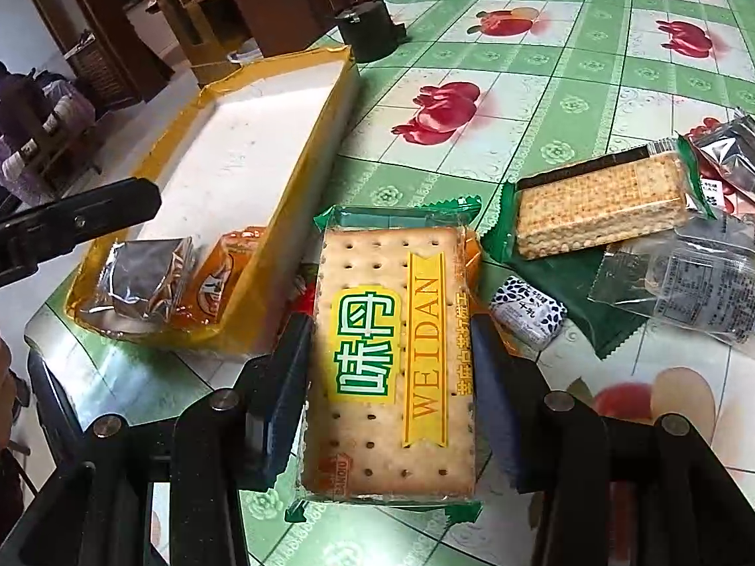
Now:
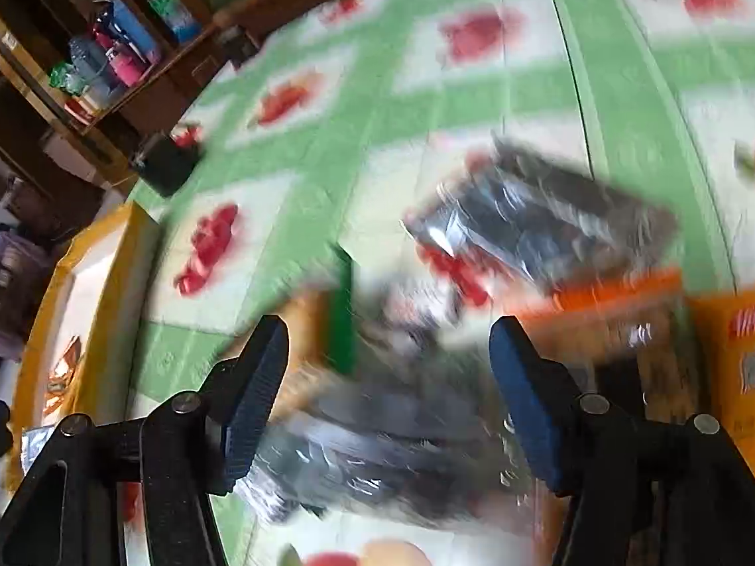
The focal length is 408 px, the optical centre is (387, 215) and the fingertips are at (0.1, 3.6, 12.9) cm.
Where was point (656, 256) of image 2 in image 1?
out of view
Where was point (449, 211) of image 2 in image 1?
[725, 139]
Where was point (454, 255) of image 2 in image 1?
[723, 170]
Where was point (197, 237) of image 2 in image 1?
[423, 100]
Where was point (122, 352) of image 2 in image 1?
[323, 177]
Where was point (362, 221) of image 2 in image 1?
[628, 130]
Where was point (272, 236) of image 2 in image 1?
[535, 117]
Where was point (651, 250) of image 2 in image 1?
out of view
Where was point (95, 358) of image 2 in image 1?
[308, 169]
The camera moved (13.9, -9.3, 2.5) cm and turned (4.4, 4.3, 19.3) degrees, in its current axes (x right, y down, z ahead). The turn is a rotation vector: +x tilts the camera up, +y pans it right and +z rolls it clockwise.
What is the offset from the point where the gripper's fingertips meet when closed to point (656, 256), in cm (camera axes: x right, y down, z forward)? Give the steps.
Match in image 1: out of view, so can't triangulate
Estimated depth ≈ 13.9 cm
Right of the camera ≈ 11.0 cm
Down from the camera ≈ 1.7 cm
From the fingertips = (right, down, depth) − fingertips = (11.0, 1.7, 13.9) − (0.1, 3.6, 12.9) = (10.9, -1.9, 1.0) cm
Is that point where the fingertips would close? no
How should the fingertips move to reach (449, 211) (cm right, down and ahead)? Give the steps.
Match in image 1: (725, 139)
Lens distortion: too large to triangulate
Estimated depth ≈ 17.5 cm
Right of the camera = (x − centre x) × depth / focal length = (449 − 387) × 17.5 / 408 = 2.7 cm
Down from the camera = (y − centre y) × depth / focal length = (211 − 215) × 17.5 / 408 = -0.2 cm
From the fingertips = (right, down, depth) − fingertips = (2.7, -0.2, 17.5) − (0.1, 3.6, 12.9) = (2.6, -3.8, 4.6) cm
Is that point where the fingertips would close? no
